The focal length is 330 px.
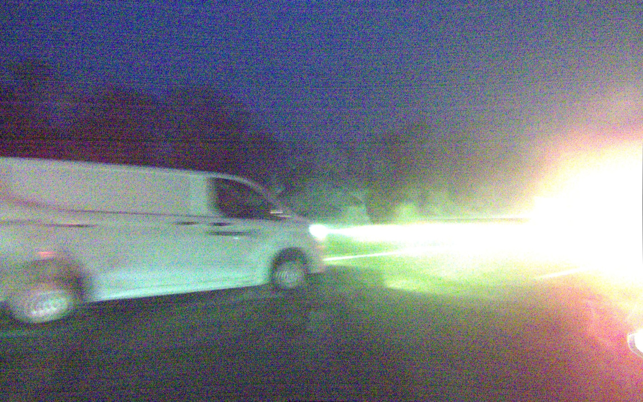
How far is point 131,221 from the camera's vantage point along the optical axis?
169 inches

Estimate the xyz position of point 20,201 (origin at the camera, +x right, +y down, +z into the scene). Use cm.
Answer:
(-343, -2, 373)

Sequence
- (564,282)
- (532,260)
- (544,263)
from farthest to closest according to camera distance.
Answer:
(532,260) > (544,263) > (564,282)

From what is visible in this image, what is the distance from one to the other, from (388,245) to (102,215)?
863 cm

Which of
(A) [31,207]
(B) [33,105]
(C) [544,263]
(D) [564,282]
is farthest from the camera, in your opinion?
(B) [33,105]

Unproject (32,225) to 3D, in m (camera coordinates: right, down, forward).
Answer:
(-3.29, 0.24, 3.72)

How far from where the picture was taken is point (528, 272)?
7.30 meters

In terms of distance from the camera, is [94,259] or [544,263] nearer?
[94,259]

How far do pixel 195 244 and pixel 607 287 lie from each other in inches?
283

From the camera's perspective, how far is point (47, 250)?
3.78 metres

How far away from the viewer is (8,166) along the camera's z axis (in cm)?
373

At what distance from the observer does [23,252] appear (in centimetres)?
367

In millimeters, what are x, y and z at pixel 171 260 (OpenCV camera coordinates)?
(-2081, 745, 4494)

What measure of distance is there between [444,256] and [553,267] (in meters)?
2.47

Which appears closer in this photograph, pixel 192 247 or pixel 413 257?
pixel 192 247

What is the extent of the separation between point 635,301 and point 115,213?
781cm

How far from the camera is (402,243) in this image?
11435 mm

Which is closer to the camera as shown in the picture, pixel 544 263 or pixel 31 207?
pixel 31 207

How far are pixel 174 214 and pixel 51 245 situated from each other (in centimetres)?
139

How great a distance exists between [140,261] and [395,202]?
196 feet

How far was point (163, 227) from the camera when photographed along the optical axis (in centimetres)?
448

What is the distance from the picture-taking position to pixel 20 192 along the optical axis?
3730 millimetres

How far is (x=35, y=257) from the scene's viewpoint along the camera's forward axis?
3.72 metres
